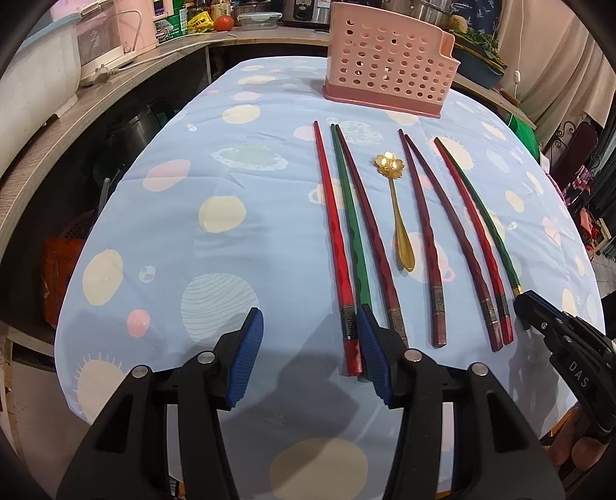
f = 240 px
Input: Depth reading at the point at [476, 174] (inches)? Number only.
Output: 8.5
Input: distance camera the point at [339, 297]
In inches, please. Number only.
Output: 5.3
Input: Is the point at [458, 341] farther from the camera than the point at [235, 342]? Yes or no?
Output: yes
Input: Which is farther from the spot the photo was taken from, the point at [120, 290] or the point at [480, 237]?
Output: point at [480, 237]
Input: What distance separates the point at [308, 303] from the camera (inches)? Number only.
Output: 5.2
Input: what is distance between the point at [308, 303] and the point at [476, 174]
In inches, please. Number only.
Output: 9.7
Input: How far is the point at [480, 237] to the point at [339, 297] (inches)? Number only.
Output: 5.5
